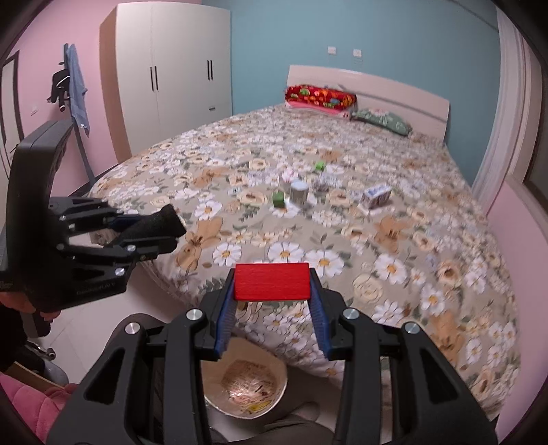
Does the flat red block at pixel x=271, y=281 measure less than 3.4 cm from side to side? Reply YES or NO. YES
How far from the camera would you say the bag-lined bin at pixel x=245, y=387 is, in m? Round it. about 0.61 m
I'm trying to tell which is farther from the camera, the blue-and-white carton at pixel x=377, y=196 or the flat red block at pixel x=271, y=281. the blue-and-white carton
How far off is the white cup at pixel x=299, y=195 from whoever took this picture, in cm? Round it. about 56 cm
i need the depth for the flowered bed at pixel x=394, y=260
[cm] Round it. about 41 cm
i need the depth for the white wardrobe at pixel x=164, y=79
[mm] about 1584 mm
